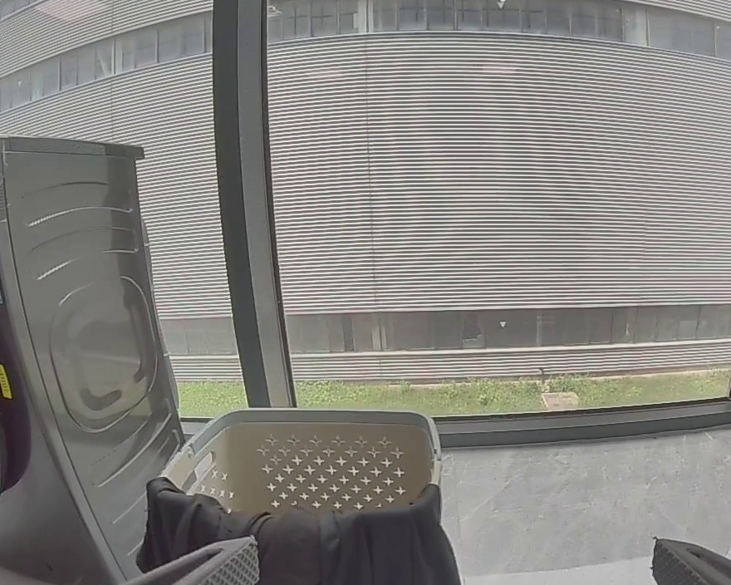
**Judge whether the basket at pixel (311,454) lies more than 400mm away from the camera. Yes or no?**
Yes.

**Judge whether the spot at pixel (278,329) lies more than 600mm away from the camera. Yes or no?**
Yes.

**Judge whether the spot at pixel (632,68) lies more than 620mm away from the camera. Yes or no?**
Yes.

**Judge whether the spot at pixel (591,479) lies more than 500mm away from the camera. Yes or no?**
Yes.

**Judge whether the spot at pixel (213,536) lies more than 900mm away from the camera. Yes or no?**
No.

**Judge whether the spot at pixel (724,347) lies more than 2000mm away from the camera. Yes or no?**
No.

